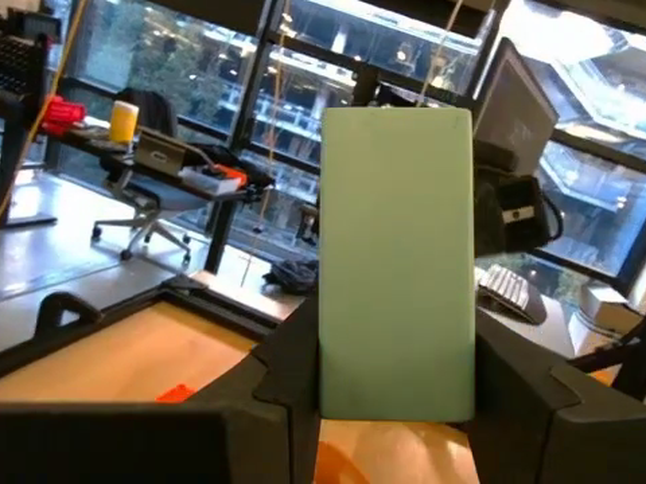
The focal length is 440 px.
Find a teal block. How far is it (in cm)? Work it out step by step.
Position in the image: (397, 262)
Opposite edges: (397, 108), (397, 420)
Size in the image = 420 - 108 = 312 px
True size ≈ 6.3 cm
Depth = focal length * true size / size in the image = 440 * 6.3 / 312 = 8.9 cm
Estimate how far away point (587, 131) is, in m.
3.08
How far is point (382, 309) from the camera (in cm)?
8.6
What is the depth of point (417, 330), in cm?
8.6
